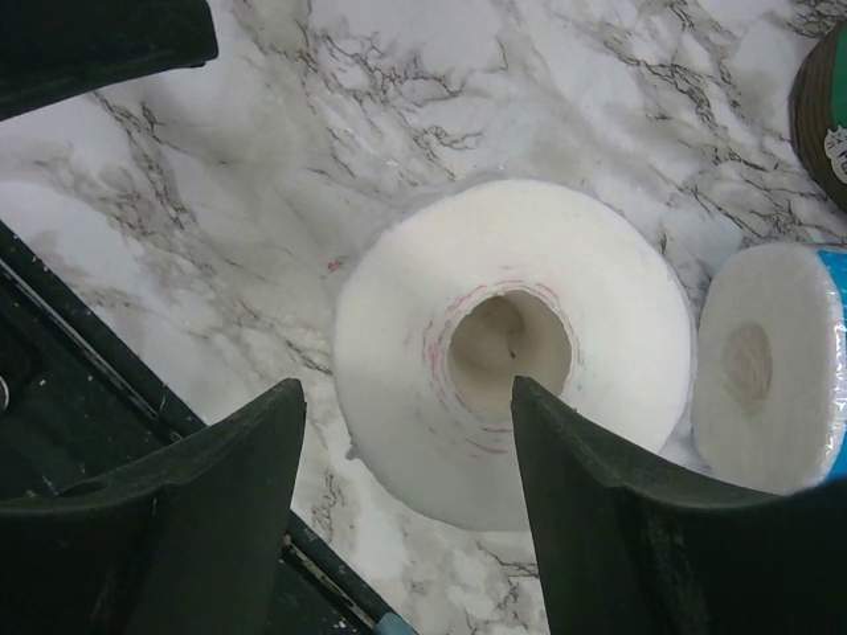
Moving straight from the camera at a steady speed, which of the roll at (510, 278) or the marble at (207, 201) would be reached sooner? -> The roll.
If the picture were mirrored vertically, on which side of the marble at (207, 201) would the roll at (510, 278) show up, left or right? -> Right.
In a pixel editor, which arrow, left or right, would you hold to drag a marker placed on the roll at (510, 278) over to the marble at (207, 201)? -> Left.
If the camera's view of one object were obstructed by the other after lining them up, which would be getting obstructed, the roll at (510, 278) or the marble at (207, 201)? -> The marble.
